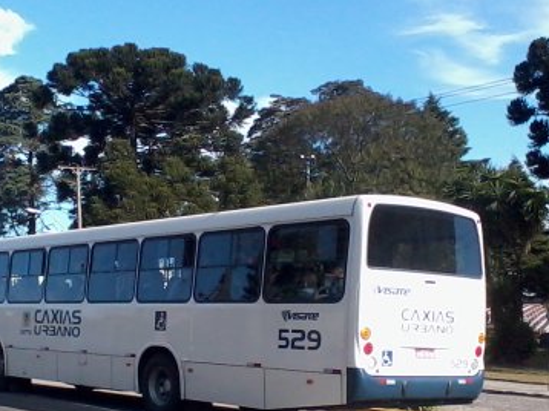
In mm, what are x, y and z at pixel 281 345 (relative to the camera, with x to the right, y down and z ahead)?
(98, 1978, 13548)

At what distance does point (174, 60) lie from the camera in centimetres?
4929

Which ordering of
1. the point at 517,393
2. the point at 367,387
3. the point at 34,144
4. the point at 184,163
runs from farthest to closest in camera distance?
the point at 34,144 > the point at 184,163 > the point at 517,393 > the point at 367,387

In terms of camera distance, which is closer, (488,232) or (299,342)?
(299,342)

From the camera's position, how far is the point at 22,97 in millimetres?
67831

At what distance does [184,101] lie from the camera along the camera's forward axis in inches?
1928

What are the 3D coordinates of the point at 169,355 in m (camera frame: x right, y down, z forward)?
(-1.72, 2.45, 15.65)

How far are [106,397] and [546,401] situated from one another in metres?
10.7

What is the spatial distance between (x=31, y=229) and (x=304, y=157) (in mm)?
16874

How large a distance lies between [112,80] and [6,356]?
95.8 feet

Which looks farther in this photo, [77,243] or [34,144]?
[34,144]

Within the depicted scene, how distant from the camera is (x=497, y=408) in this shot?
2015cm

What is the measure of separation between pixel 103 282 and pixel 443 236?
6.49 meters

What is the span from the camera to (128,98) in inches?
1920

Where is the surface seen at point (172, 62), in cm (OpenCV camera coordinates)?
(-519, -726, 4921)

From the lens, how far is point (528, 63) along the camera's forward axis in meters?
42.0

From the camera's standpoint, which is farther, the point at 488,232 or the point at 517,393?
the point at 488,232

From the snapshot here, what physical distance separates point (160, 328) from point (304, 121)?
4265 centimetres

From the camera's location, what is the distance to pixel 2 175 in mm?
65586

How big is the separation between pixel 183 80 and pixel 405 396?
3750cm

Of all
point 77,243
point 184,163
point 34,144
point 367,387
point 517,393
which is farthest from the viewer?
point 34,144

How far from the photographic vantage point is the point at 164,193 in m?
42.4

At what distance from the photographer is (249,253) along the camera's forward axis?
14413 mm
